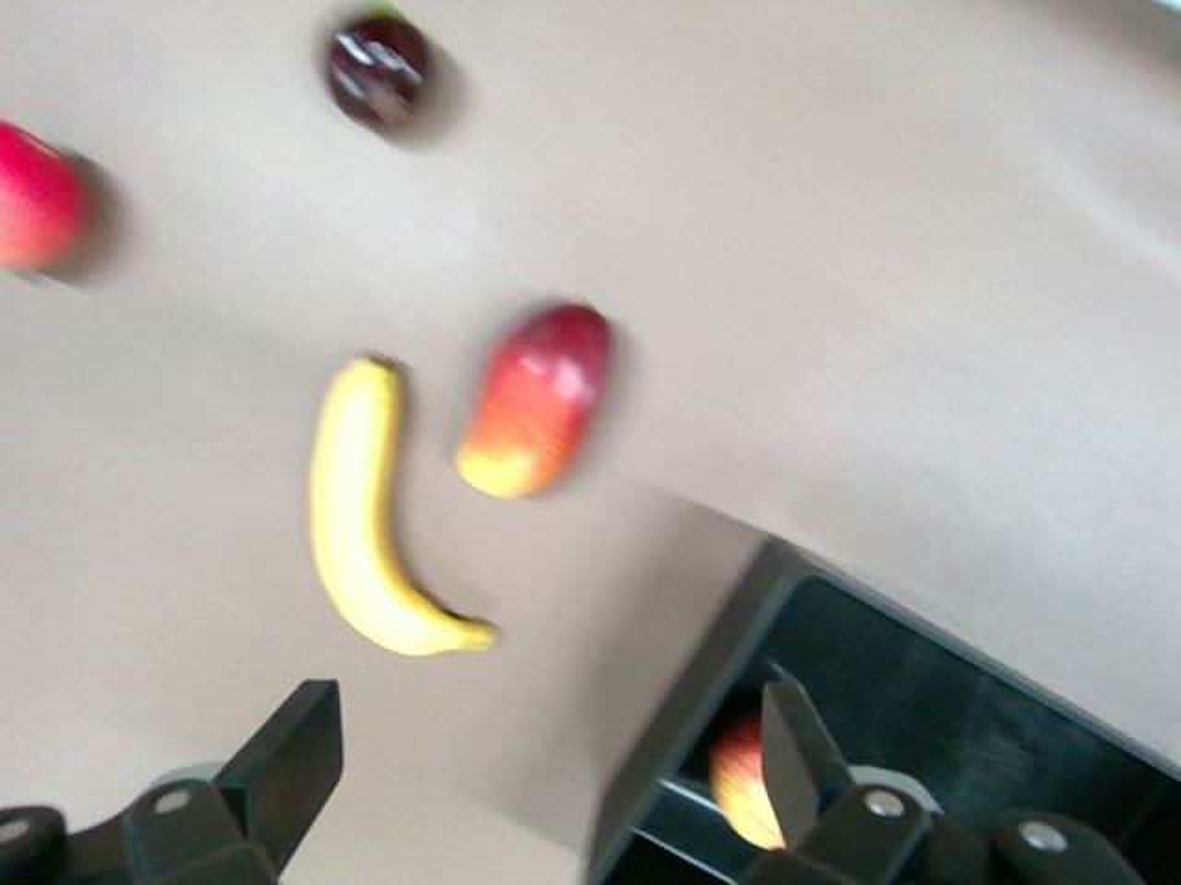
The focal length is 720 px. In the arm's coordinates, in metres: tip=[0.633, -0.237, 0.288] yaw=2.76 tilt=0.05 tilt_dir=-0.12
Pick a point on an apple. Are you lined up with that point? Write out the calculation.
Apple: at (43, 192)
Going straight down, the gripper lands at: (603, 502)
Offset right in the picture ≈ -0.307 m
Offset up in the picture ≈ 0.188 m
Picture right, in the arm's axes = (cos(yaw), sin(yaw)) = (cos(2.76), sin(2.76)) = (-0.928, 0.372)
Picture up, in the arm's axes = (-sin(yaw), cos(yaw)) = (-0.372, -0.928)
Move = offset right * picture right + offset up * picture up = -0.307 * (-0.928, 0.372) + 0.188 * (-0.372, -0.928) = (0.215, -0.289) m
New position = tip + move = (0.633, -0.237) + (0.215, -0.289) = (0.848, -0.526) m
Distance to move = sqrt(0.215^2 + (-0.289)^2) = 0.360 m
Lined up (within 0.02 m)? 0.360 >= 0.02, so no
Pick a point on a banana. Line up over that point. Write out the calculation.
Banana: at (362, 576)
Going straight down, the gripper lands at: (603, 502)
Offset right in the picture ≈ -0.144 m
Offset up in the picture ≈ -0.037 m
Picture right, in the arm's axes = (cos(yaw), sin(yaw)) = (cos(2.76), sin(2.76)) = (-0.928, 0.372)
Picture up, in the arm's axes = (-sin(yaw), cos(yaw)) = (-0.372, -0.928)
Move = offset right * picture right + offset up * picture up = -0.144 * (-0.928, 0.372) + (-0.037) * (-0.372, -0.928) = (0.147, -0.019) m
New position = tip + move = (0.633, -0.237) + (0.147, -0.019) = (0.780, -0.256) m
Distance to move = sqrt(0.147^2 + (-0.019)^2) = 0.148 m
Lined up to begin with (within 0.02 m)? 0.148 >= 0.02, so no
